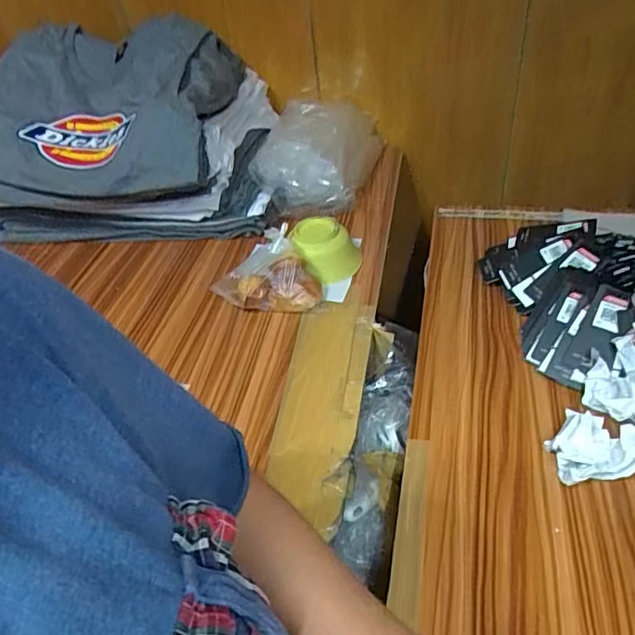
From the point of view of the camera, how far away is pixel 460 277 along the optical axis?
84.1 centimetres

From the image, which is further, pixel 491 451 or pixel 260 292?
pixel 260 292

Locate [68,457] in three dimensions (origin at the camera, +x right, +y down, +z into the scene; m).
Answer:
(-0.088, 0.050, 0.188)

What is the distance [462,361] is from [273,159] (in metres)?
0.490

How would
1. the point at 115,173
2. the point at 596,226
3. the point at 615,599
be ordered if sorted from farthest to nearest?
the point at 115,173 → the point at 596,226 → the point at 615,599

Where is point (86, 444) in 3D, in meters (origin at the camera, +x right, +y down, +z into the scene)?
(-0.086, 0.047, 0.198)

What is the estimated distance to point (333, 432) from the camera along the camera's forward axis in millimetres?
631

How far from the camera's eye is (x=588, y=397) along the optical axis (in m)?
0.607

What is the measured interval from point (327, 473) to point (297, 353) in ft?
0.659

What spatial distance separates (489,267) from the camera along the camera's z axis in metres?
0.788

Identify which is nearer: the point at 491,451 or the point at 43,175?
the point at 491,451

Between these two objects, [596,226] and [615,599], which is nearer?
[615,599]

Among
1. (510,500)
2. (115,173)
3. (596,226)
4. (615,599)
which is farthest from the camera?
(115,173)

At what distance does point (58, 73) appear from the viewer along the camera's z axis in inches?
39.85

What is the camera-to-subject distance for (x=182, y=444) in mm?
295

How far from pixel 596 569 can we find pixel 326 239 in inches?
21.53

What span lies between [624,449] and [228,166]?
2.315ft

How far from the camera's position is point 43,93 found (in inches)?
39.17

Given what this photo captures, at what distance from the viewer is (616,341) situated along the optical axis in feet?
2.018

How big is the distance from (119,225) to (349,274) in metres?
0.473

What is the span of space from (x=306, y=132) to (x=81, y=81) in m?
0.436

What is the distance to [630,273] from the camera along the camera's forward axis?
2.246 feet

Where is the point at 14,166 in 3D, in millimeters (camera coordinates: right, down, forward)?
(-527, -262, 920)
